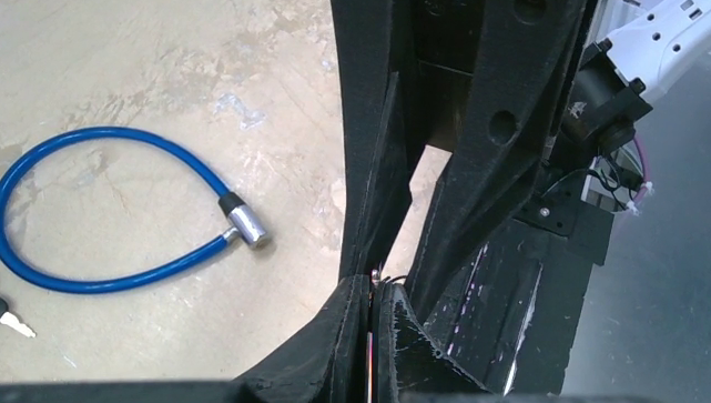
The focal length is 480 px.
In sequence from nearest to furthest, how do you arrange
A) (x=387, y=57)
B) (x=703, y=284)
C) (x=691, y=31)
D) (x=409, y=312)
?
(x=409, y=312), (x=387, y=57), (x=691, y=31), (x=703, y=284)

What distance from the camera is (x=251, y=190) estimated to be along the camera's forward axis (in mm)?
502

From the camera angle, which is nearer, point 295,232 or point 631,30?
point 631,30

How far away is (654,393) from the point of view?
429mm

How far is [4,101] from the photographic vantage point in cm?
53.1

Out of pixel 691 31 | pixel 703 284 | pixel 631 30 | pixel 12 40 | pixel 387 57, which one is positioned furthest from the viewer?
pixel 12 40

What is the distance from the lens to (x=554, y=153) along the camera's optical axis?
496 millimetres

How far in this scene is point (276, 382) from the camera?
7.2cm

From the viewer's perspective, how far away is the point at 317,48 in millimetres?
585

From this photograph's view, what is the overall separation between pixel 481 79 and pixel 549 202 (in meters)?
0.411

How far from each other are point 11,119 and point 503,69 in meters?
0.560

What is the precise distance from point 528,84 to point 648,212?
480mm

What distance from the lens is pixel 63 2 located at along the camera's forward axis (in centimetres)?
59.0

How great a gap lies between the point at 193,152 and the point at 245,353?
21.6 centimetres

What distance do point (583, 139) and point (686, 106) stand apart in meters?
0.254

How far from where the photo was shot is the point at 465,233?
15.3cm

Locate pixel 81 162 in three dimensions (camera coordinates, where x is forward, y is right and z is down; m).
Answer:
(0.506, -0.274, -0.039)

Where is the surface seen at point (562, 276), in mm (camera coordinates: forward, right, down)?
(470, 212, 77)

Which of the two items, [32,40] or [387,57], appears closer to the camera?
[387,57]

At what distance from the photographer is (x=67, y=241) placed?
0.471 meters

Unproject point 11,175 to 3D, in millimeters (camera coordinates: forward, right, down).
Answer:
(489, -330, -24)

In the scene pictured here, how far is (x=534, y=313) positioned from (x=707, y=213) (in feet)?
0.834
